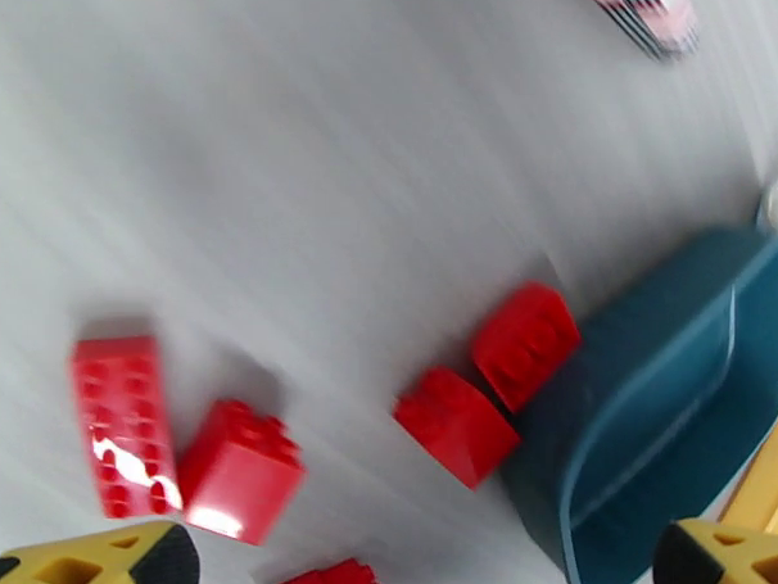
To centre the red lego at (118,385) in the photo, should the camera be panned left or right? left
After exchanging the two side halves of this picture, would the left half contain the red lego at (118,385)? no
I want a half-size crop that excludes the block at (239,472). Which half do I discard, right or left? left
